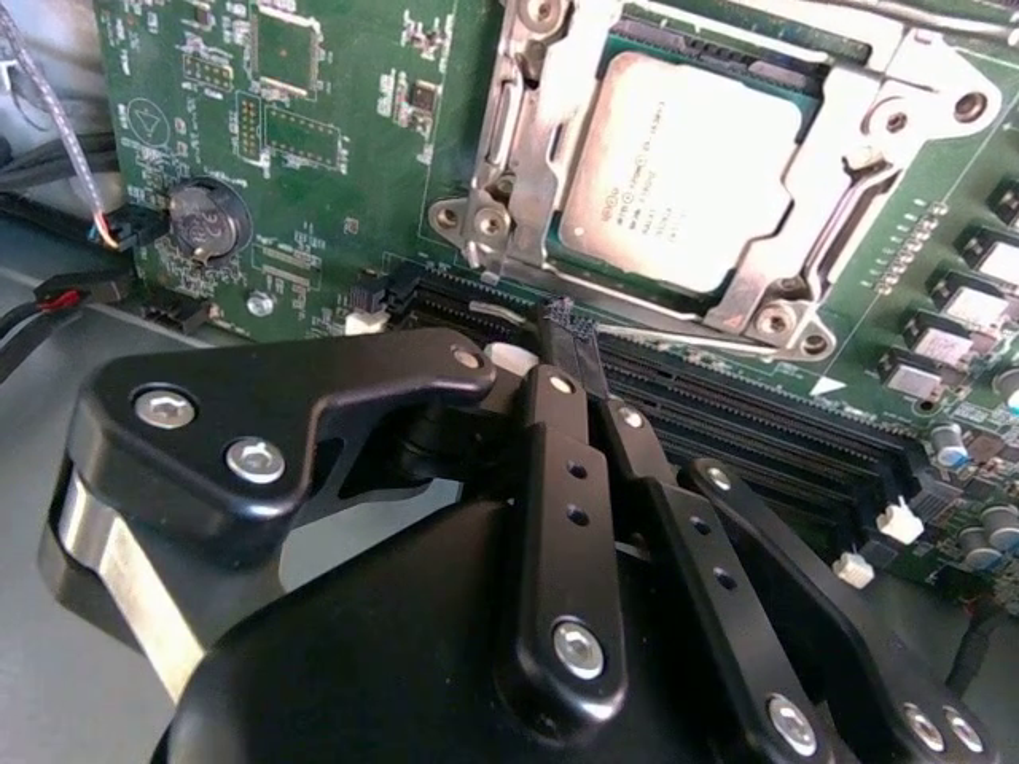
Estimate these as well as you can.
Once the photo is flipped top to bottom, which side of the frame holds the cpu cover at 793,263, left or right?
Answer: right
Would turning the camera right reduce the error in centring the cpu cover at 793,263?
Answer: yes
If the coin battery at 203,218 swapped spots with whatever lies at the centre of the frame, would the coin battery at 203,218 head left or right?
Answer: right
